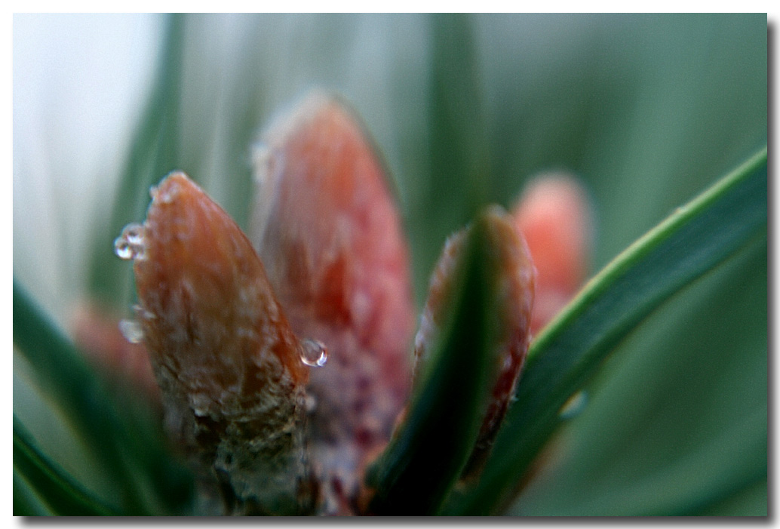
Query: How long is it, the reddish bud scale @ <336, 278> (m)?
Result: 0.014
